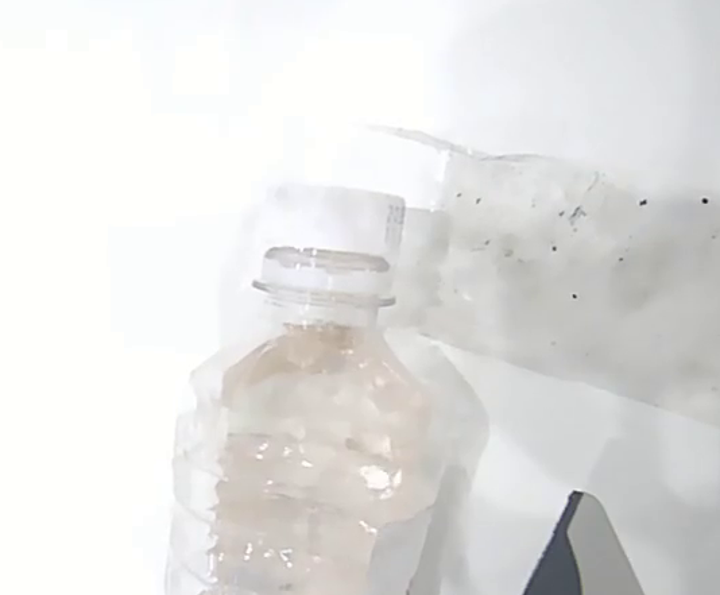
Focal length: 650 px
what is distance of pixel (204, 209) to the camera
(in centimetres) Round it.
approx. 19 cm
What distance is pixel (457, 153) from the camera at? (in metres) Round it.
approx. 0.17 m
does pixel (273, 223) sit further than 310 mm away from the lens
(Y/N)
N
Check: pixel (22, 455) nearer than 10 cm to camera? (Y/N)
N
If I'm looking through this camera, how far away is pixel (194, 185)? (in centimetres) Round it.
approx. 19 cm
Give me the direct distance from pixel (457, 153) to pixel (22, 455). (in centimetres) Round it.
approx. 17 cm
